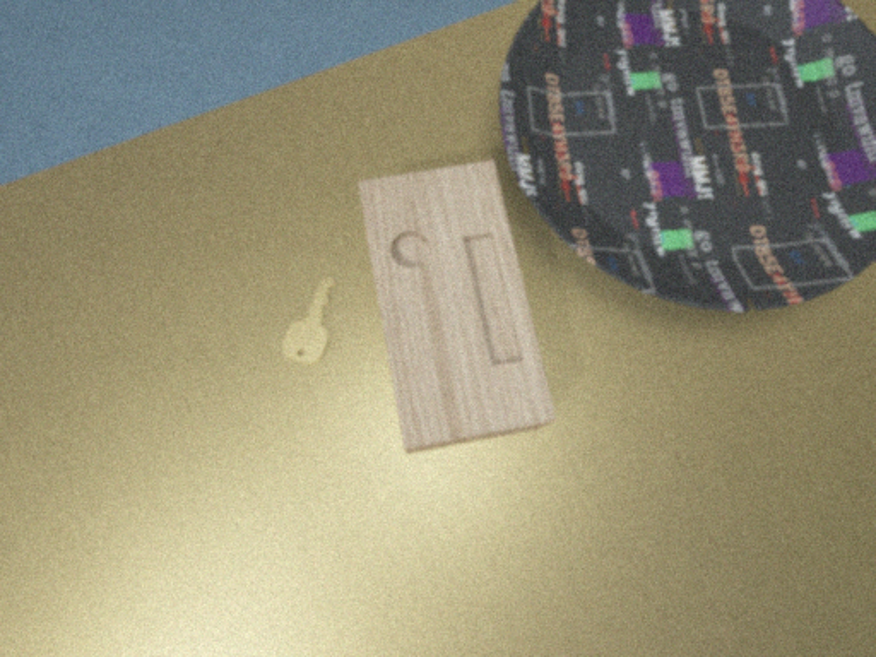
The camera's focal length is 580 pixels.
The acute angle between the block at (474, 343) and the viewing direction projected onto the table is 15°.
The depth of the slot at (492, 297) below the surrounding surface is 0.5 centimeters.
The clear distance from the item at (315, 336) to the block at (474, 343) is 2.2 centimeters.
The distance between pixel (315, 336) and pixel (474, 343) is 8.8 centimeters.
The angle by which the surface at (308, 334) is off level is 0°.
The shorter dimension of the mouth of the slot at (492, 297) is 1.4 centimeters.
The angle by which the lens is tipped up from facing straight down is 15°.
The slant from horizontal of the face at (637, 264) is 27°.
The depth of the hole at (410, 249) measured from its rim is 0.6 centimeters.
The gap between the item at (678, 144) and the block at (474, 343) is 1.6 centimeters.
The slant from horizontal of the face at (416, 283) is 0°.
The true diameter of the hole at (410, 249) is 1.9 centimeters.
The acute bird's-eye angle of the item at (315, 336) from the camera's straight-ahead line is 13°.
